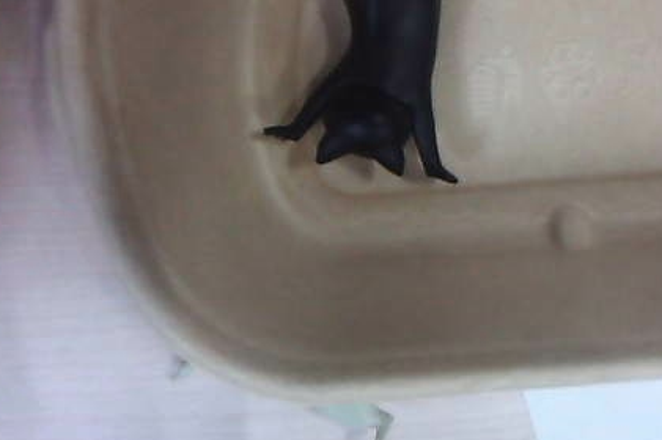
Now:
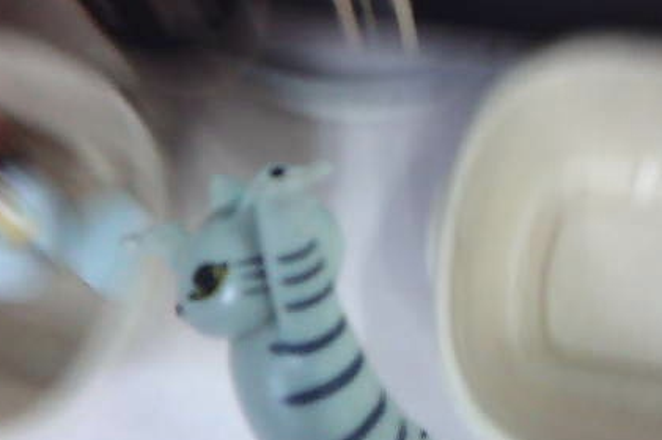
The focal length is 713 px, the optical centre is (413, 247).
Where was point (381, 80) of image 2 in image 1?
out of view
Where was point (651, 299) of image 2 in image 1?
[549, 93]
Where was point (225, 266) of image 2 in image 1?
moved
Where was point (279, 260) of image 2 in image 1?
moved
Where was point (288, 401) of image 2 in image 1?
moved
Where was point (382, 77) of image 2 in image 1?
out of view
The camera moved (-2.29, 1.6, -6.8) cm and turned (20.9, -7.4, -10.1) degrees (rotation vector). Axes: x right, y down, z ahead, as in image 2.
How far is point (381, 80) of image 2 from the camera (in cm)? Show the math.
In image 1: out of view, so can't triangulate
Depth by eye ≈ 25.5 cm
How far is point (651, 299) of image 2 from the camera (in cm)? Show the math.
In image 1: (549, 93)
Lens distortion: small
Corrected for the turn = (549, 93) rotated by (-20.9, 7.4, 10.1) degrees = (649, 390)
Shift in y = 390 - 299 = 91 px
Pixels from centre = 390 - 247 = 143 px
Depth = (focal length * move down - pixels from centre * move ahead) / shift = (713 * 1.6 - 143 * (-6.8)) / 91 = (1140.8 - (-972.4)) / 91 = 2113.2 / 91 = 23.2 cm
